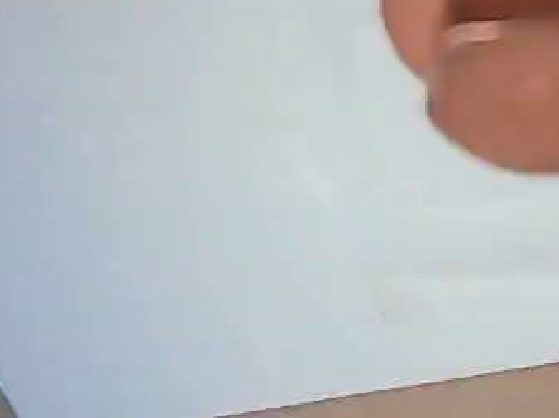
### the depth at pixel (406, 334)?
Roughly 245 millimetres.

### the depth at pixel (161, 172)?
Roughly 247 millimetres.

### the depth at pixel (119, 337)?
Roughly 267 millimetres.

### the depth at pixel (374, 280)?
Roughly 241 millimetres.

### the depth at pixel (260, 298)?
Roughly 253 millimetres.

